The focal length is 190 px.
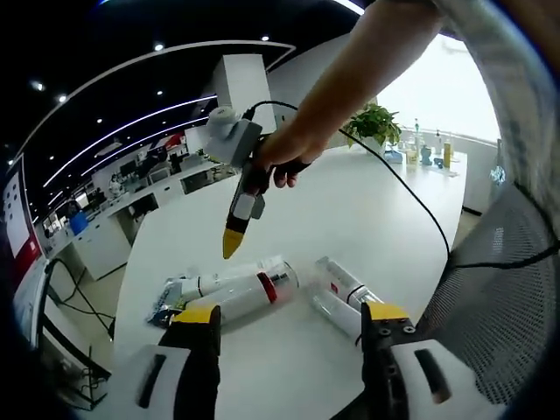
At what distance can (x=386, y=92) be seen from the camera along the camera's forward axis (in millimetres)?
1751

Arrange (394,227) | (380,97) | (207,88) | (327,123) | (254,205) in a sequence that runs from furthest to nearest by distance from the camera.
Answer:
(207,88), (380,97), (394,227), (254,205), (327,123)

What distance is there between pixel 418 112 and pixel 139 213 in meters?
4.452

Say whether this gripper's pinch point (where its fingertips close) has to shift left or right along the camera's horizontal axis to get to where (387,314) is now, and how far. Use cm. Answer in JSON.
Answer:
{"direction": "right", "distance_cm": 5.7}

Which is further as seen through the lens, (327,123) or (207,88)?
(207,88)

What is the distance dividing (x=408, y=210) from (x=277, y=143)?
0.374 m

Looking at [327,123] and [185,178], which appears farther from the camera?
[185,178]

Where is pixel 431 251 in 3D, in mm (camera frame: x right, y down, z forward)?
(260, 56, 258)

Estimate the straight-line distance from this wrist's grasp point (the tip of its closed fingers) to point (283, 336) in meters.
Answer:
0.118

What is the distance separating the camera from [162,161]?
318.5 cm

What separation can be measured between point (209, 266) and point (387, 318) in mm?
348

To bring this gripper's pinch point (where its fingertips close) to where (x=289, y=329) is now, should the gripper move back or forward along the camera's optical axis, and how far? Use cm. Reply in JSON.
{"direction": "forward", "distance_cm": 8.1}

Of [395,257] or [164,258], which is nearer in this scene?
[395,257]

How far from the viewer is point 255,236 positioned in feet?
1.381

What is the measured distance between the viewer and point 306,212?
0.487 meters

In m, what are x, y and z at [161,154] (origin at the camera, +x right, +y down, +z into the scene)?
(-3.116, -1.630, 3.526)

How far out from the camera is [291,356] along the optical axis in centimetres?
17.0

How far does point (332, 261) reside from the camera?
0.265 meters

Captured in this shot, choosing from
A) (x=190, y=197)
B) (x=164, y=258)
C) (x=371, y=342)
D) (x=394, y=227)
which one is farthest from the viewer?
(x=190, y=197)

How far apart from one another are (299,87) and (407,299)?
11.595ft

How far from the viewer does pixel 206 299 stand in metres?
0.222

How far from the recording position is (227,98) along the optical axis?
7.278ft

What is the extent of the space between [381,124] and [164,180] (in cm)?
296.3

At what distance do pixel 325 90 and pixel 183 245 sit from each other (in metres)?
0.484

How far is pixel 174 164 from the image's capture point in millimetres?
3297

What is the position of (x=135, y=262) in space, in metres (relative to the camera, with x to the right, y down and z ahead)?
(-0.465, 0.127, 0.405)

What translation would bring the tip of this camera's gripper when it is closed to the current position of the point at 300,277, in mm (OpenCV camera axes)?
(22, 40, 161)
